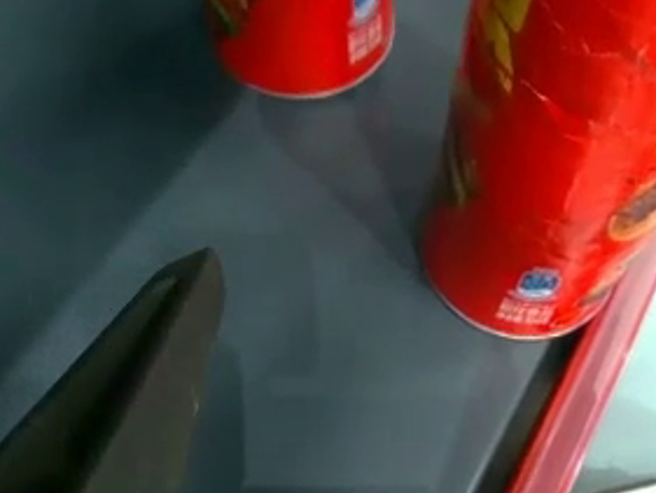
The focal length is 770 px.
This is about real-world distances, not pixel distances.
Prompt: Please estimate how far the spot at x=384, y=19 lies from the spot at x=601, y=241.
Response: The distance from the spot at x=384, y=19 to the spot at x=601, y=241 is 126 mm.

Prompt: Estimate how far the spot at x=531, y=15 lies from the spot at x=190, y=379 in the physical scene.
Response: A string stretched from the spot at x=190, y=379 to the spot at x=531, y=15 would measure 89 mm.

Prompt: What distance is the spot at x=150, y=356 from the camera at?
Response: The depth of the spot at x=150, y=356 is 103 mm.

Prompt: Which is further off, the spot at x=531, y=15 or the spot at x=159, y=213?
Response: Of the spot at x=531, y=15 and the spot at x=159, y=213, the more remote from the camera is the spot at x=159, y=213.

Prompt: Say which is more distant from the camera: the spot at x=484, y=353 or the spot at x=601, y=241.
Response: Of the spot at x=484, y=353 and the spot at x=601, y=241, the camera is farther from the spot at x=484, y=353.

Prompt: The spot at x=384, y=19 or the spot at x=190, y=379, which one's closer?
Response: Of the spot at x=384, y=19 and the spot at x=190, y=379, the one nearer the lens is the spot at x=190, y=379.

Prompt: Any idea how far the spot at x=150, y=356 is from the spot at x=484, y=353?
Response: A string stretched from the spot at x=150, y=356 to the spot at x=484, y=353 would measure 157 mm.

